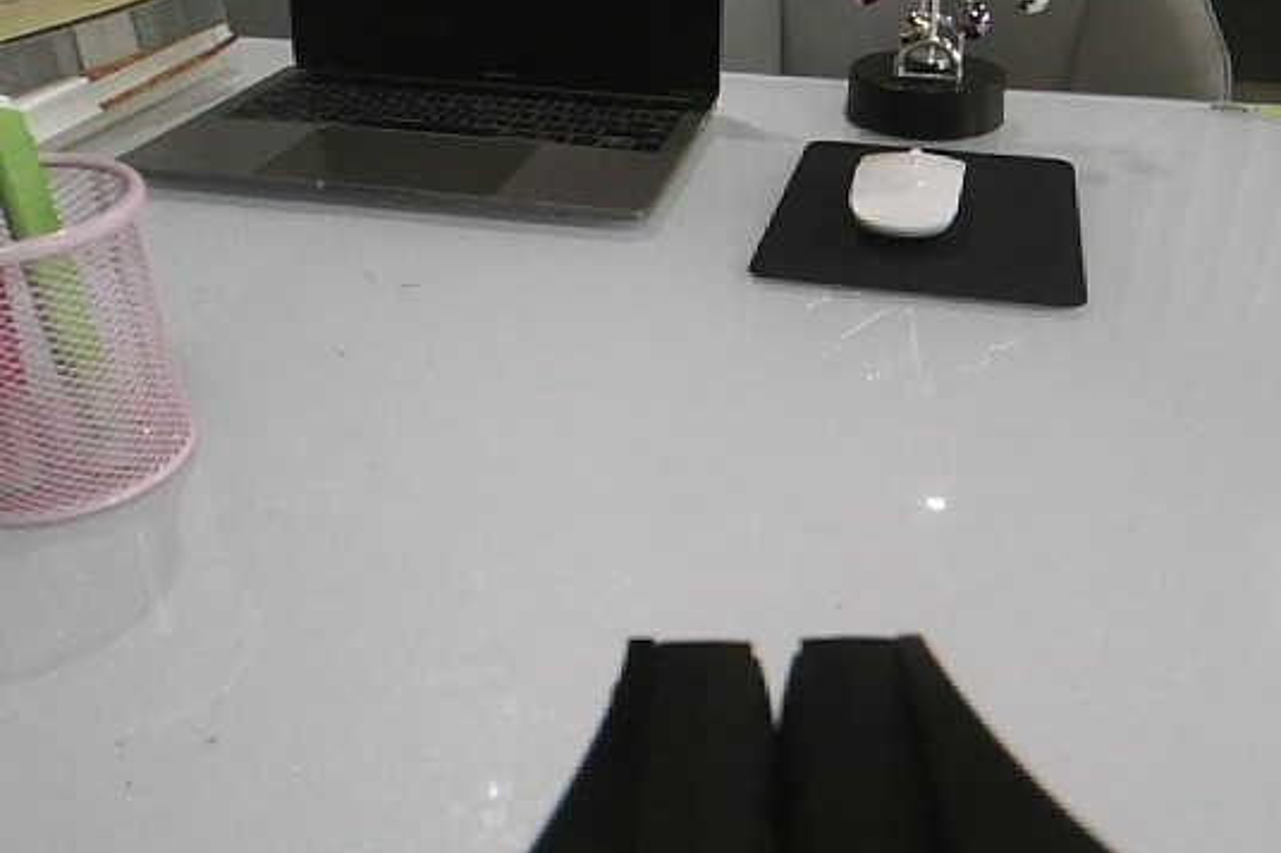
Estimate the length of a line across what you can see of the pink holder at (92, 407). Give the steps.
True size ≈ 12.2 cm
Opposite edges: (96, 161), (96, 510)
Apparent size = 510 - 161 = 349 px
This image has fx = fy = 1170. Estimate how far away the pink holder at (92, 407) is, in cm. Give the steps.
Depth = focal length · true size / apparent size = 1170 · 12.2 / 349 = 40.9 cm
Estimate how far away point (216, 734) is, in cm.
32.1
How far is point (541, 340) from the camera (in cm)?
51.5
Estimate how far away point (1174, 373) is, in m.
0.505
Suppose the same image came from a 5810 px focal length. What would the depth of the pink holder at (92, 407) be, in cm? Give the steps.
Depth = focal length · true size / apparent size = 5810 · 12.2 / 349 = 203.1 cm
